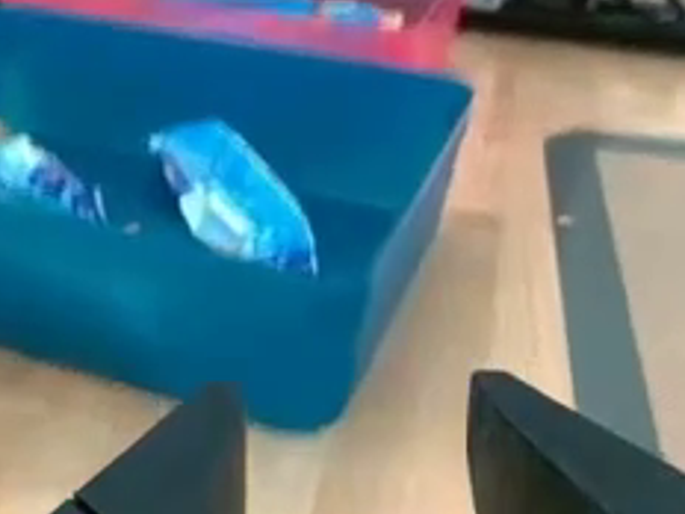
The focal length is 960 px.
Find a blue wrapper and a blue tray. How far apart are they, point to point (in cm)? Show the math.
Blue wrapper: at (243, 214), depth ~ 39.7 cm
Blue tray: at (107, 299), depth ~ 30.7 cm
Gap across the image ~ 5.1 cm
Depth gap = 39.7 - 30.7 = 9.0 cm
Total distance = sqrt(gap across the image**2 + depth gap**2) = sqrt(5.1**2 + 9.0**2) = 10.3 cm
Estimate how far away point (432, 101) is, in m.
0.420
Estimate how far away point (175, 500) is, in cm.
7.4
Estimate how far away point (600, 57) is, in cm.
65.8
